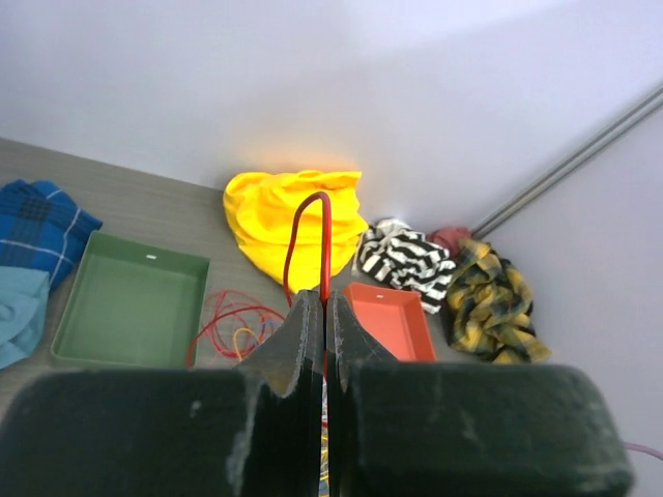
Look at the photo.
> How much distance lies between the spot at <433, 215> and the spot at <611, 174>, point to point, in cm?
About 39 cm, straight-line.
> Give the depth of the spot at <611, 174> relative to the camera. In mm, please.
The spot at <611, 174> sits about 842 mm away.
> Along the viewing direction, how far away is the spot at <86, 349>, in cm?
Close to 58 cm.
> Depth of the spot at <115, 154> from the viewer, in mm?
748 mm or so.
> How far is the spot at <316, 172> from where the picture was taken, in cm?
It's about 80 cm away.
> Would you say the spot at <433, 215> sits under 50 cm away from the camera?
no
